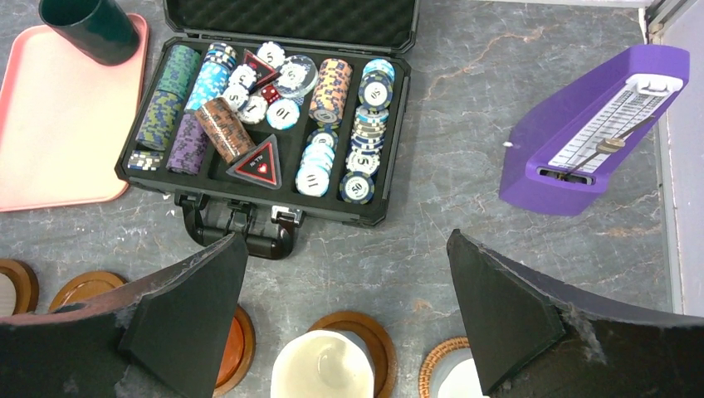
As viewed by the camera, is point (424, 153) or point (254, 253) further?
point (424, 153)

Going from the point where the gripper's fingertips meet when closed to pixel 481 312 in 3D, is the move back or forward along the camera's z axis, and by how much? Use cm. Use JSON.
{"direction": "back", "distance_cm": 3.6}

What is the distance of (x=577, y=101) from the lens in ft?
0.999

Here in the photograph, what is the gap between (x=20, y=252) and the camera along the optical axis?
1.544 ft

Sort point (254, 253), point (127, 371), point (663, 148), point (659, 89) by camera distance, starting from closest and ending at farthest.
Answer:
point (127, 371) < point (659, 89) < point (254, 253) < point (663, 148)

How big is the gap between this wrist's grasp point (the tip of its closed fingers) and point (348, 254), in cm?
28.2

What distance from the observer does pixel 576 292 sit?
8.5cm

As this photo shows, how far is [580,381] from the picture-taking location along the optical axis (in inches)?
2.59

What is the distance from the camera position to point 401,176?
0.449m

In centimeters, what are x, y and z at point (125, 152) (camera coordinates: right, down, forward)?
(-27.8, -5.9, 44.1)

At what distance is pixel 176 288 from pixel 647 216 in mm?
499

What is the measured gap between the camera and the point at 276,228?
0.437 m

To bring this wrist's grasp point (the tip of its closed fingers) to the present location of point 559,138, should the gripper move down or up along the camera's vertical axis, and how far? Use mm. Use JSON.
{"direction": "up", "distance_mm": 73}

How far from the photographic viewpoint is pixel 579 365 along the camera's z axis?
65mm

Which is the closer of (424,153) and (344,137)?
(344,137)

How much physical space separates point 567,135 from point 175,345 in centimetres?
34.4

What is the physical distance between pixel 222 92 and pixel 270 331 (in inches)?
11.63

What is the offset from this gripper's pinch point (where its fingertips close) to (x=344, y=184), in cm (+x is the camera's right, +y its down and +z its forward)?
(-0.4, -3.5, 26.0)

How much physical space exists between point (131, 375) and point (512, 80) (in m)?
0.517

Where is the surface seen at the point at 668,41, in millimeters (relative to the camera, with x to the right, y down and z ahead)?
(437, -219, 489)

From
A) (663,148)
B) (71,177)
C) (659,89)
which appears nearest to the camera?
(659,89)

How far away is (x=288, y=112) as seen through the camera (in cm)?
42.7

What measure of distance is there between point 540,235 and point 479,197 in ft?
0.262

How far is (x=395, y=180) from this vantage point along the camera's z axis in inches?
17.66

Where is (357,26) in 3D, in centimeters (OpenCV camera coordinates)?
(0.9, -21.8, 44.7)

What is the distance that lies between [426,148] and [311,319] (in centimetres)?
25.1
